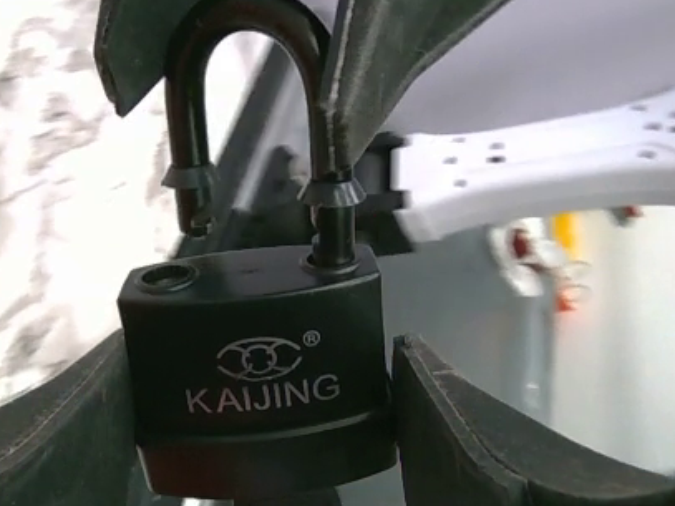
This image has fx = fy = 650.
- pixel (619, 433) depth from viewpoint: 209.5cm.
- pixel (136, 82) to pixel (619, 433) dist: 226.4cm.
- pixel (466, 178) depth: 42.1cm.
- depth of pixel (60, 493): 8.8cm.
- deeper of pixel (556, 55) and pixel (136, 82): Pixel (556, 55).
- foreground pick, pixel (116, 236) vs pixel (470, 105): Pixel (116, 236).
